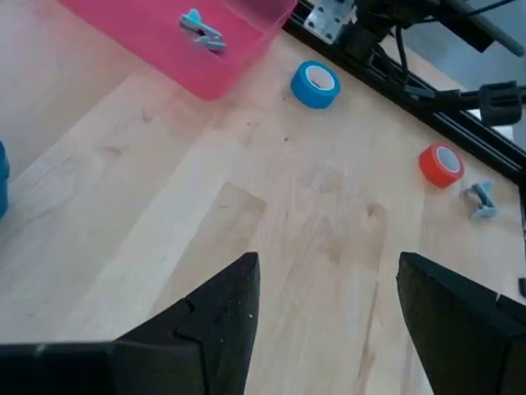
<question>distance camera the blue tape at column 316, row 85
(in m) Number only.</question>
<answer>0.448</answer>
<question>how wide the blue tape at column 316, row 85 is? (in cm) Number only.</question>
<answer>6.1</answer>
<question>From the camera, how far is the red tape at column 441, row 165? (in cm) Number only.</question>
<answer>48.2</answer>
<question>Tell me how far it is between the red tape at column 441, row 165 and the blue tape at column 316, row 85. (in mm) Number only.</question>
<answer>201</answer>
